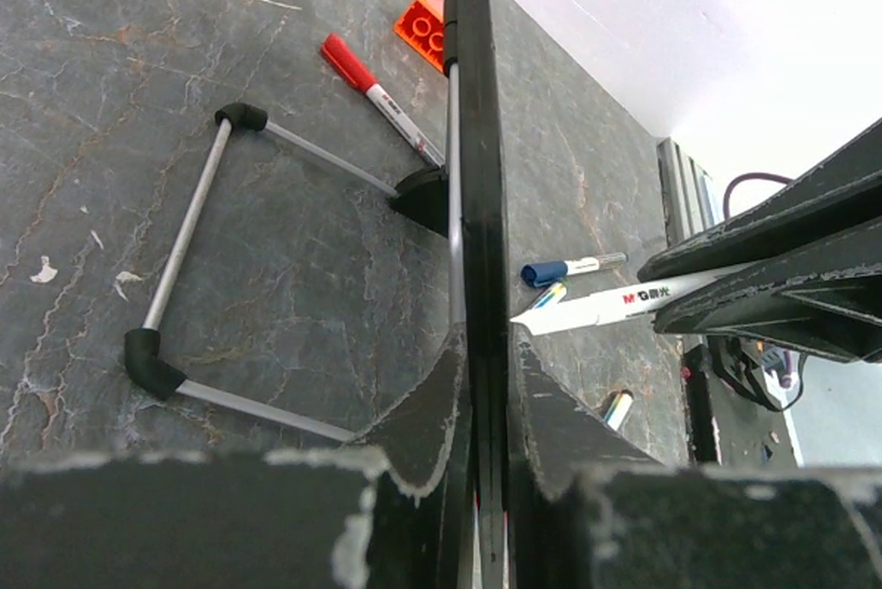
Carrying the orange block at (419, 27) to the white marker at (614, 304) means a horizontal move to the right in the frame.
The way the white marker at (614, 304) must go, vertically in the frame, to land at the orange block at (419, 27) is up.
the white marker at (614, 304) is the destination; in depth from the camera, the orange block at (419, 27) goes closer
